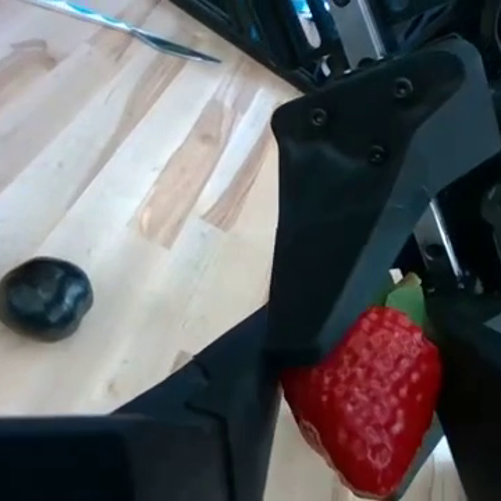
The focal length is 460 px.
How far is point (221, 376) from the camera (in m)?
0.069
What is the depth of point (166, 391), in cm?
6.5
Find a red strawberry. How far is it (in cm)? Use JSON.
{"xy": [359, 397], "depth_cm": 7.8}
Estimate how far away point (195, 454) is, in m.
0.049
